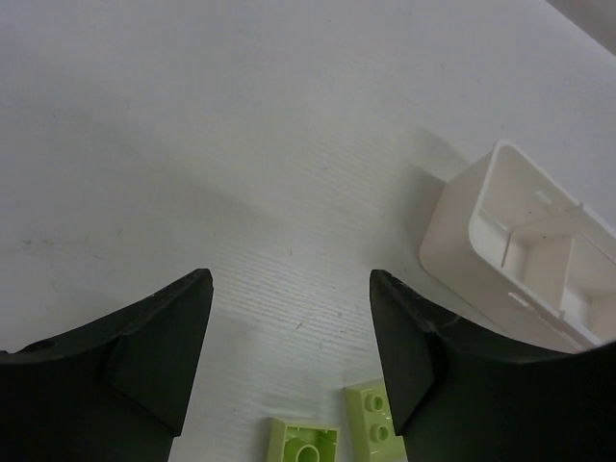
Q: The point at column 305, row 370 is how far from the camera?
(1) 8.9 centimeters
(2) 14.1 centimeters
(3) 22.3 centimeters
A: 3
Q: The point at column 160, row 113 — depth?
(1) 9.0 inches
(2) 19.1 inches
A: 1
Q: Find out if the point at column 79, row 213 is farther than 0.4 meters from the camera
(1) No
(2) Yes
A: 1
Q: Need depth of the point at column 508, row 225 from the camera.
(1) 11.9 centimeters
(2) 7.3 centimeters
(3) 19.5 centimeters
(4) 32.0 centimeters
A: 4
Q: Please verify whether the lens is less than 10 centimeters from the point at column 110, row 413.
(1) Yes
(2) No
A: 1
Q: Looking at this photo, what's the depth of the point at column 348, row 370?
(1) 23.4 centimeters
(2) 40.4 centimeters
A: 1
